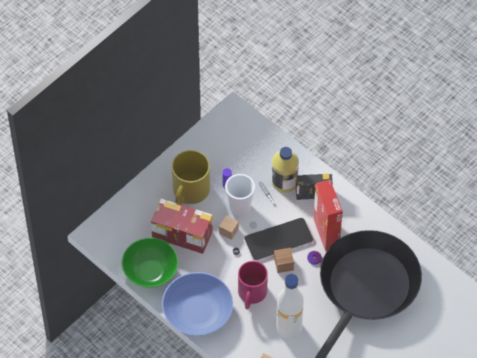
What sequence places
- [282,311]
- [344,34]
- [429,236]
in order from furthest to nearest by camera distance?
[344,34] → [429,236] → [282,311]

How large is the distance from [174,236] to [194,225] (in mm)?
60

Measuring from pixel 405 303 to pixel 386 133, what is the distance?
3.969 feet

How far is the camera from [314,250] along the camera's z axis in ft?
15.560

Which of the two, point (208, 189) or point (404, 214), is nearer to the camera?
point (208, 189)

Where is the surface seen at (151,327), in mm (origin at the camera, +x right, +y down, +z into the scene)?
(-238, 407, 5457)

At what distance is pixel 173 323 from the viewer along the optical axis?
4.624 meters

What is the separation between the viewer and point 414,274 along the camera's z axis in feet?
15.393

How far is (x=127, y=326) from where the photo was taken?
5.459m

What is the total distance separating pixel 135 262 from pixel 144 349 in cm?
74.6

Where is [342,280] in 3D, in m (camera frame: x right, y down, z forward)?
(0.246, 0.239, 4.708)

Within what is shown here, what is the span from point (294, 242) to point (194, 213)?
25.1 cm

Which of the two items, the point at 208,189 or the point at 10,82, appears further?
the point at 10,82

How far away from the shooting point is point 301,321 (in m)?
4.595

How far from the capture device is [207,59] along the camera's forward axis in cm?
592.6

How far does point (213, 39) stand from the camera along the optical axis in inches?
234.80

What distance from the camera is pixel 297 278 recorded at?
4.451 meters
